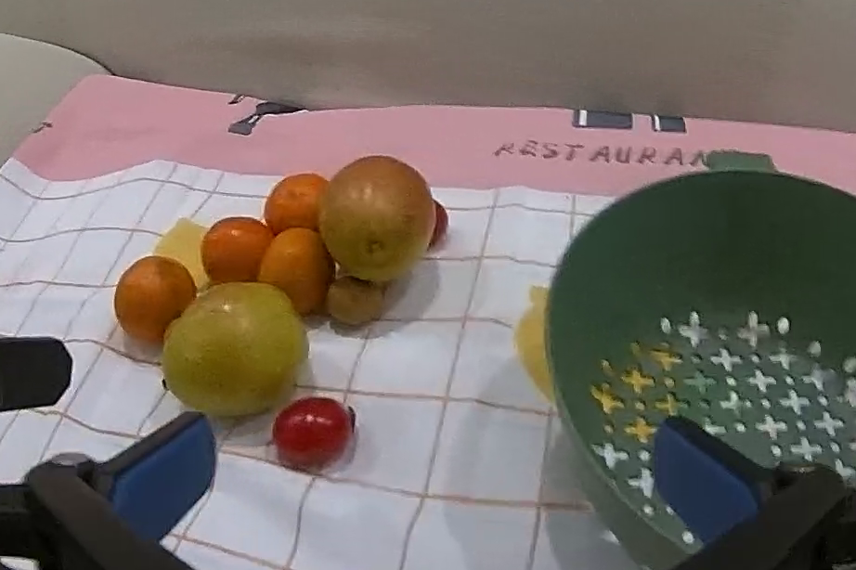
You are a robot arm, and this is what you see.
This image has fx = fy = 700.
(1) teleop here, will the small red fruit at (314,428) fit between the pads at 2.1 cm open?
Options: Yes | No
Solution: No
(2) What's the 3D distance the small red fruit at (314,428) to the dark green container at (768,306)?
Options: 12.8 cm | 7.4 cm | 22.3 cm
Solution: 22.3 cm
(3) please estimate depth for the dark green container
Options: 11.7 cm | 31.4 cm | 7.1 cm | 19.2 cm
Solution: 31.4 cm
